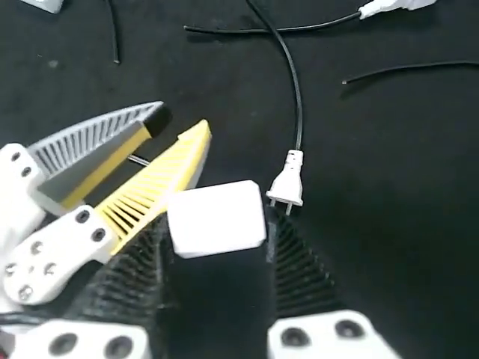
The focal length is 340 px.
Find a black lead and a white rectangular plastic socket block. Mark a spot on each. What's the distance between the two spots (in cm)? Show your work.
Black lead: at (288, 179), depth ≈ 23.9 cm
White rectangular plastic socket block: at (217, 213), depth ≈ 12.3 cm
Offset across the image ≈ 4.5 cm
Depth offset = 23.9 - 12.3 = 11.6 cm
Total distance = √(offset across the image² + depth offset²) = √(4.5² + 11.6²) = 12.4 cm
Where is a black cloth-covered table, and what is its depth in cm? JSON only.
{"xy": [404, 224], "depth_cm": 24.6}
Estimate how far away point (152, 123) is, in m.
0.175
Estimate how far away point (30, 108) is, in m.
0.268
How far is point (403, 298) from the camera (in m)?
0.241
